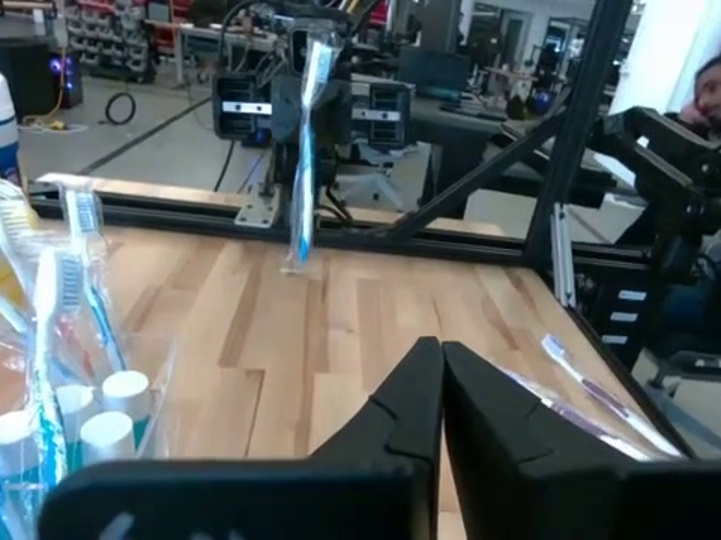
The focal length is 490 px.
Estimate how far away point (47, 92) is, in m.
3.667
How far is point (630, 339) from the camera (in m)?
0.812
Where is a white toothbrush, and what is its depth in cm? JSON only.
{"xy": [59, 264], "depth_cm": 21.8}
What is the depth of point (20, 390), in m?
0.371
